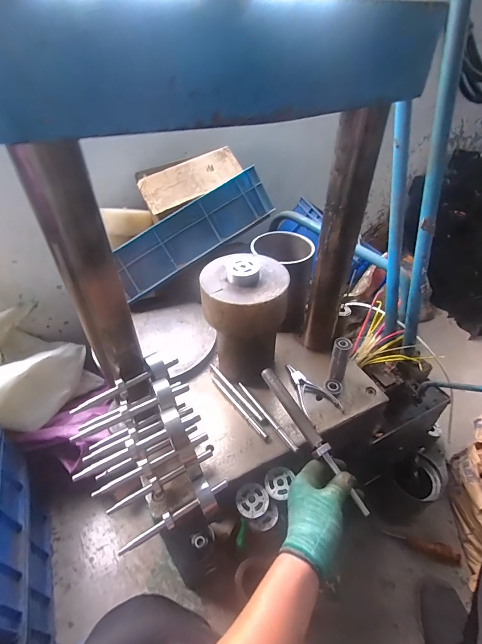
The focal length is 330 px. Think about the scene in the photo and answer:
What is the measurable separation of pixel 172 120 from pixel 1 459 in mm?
798

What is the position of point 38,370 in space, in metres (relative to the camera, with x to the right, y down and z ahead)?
(-0.498, 0.119, 0.819)

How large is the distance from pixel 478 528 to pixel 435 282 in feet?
3.42

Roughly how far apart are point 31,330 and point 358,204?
0.98 meters

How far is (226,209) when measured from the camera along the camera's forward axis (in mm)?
775

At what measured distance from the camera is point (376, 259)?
2.624 ft

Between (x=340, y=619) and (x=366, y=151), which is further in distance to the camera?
(x=340, y=619)

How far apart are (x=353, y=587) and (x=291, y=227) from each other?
2.983ft

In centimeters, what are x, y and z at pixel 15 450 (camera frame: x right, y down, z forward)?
(-54.5, 30.9, 80.6)

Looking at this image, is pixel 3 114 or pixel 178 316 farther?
pixel 178 316

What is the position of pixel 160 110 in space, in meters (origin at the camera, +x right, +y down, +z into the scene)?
(-0.067, -0.175, 0.276)

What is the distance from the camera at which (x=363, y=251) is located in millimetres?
806

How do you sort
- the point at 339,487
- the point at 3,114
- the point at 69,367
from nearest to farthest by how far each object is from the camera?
the point at 3,114, the point at 339,487, the point at 69,367

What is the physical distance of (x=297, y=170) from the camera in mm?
1151

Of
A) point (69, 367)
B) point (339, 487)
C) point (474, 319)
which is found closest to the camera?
point (339, 487)

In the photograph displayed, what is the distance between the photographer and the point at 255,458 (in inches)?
21.47

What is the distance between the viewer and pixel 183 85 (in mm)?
271

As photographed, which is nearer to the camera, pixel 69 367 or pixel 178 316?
pixel 178 316

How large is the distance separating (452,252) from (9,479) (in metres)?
1.65

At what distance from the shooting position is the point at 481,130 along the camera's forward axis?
150.1cm

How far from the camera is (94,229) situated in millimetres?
373

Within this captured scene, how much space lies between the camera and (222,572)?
79.3cm

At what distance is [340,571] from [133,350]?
2.283 feet
